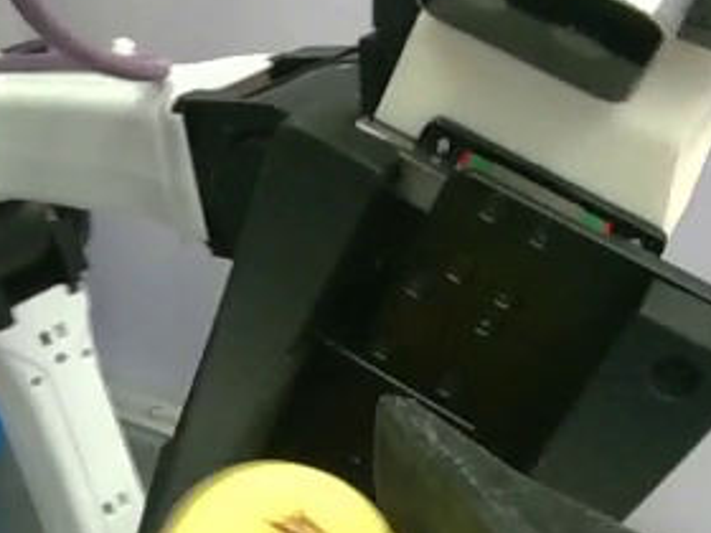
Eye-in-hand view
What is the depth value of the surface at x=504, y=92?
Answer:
About 19.3 cm
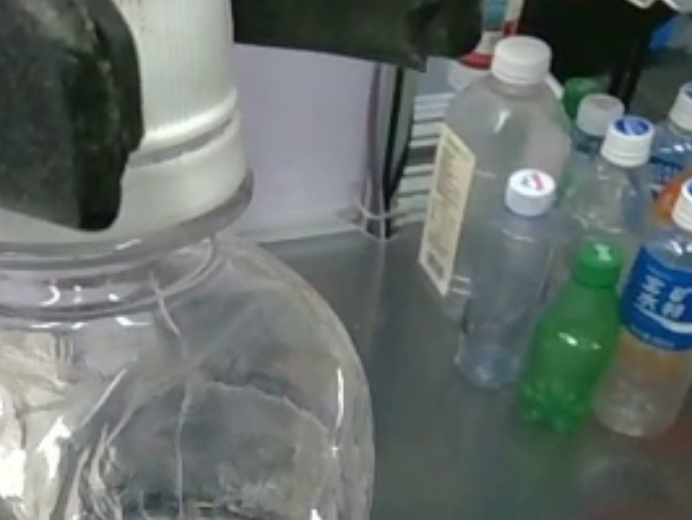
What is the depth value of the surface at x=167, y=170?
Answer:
About 8.2 cm
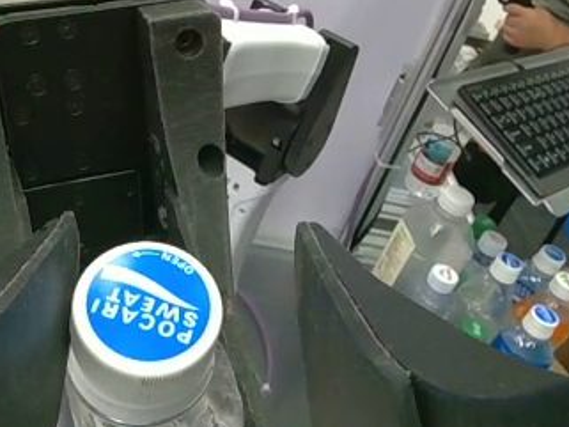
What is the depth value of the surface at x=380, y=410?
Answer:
About 8.0 cm
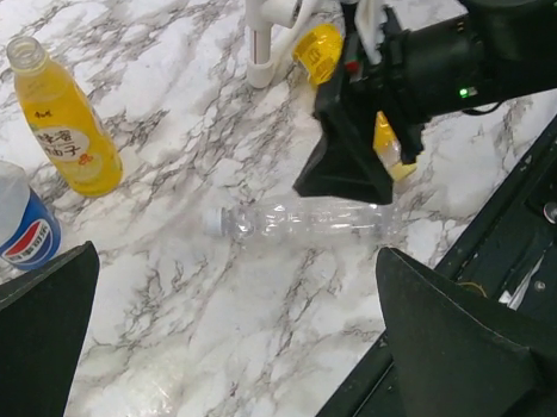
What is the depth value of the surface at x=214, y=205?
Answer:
About 55.5 cm
